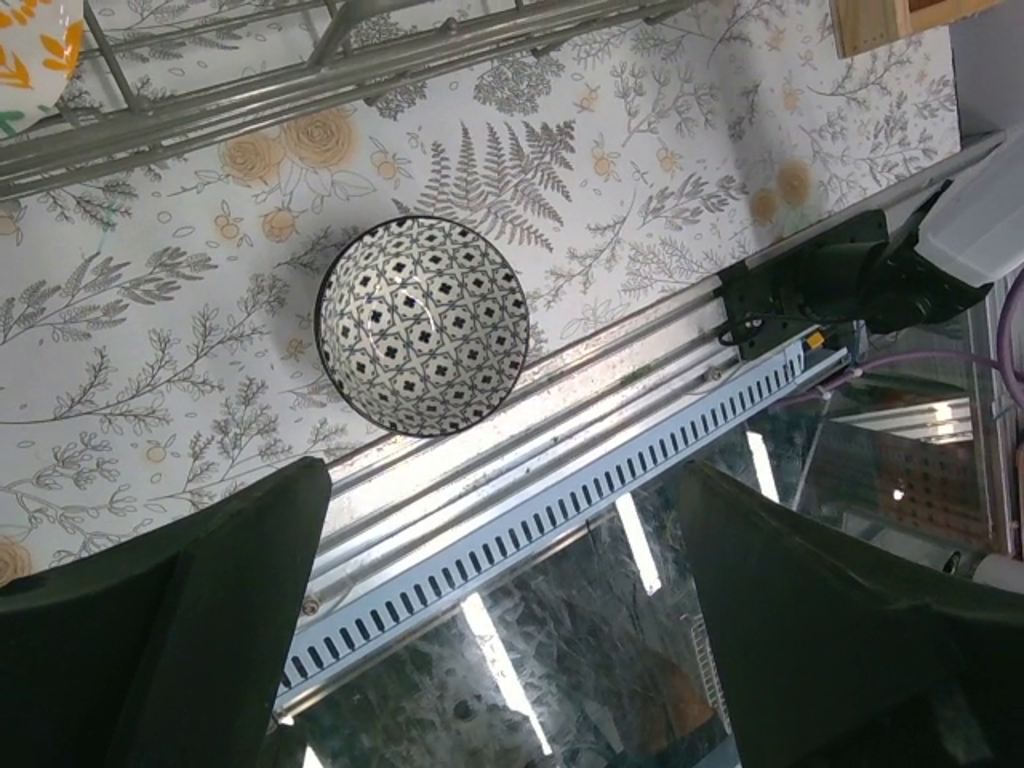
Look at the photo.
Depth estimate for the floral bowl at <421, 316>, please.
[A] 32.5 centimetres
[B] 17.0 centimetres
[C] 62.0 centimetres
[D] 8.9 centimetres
A
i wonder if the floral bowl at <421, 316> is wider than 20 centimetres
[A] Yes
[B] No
B
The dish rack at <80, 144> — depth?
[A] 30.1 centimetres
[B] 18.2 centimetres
B
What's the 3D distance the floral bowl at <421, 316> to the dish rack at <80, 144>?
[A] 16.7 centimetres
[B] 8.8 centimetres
A
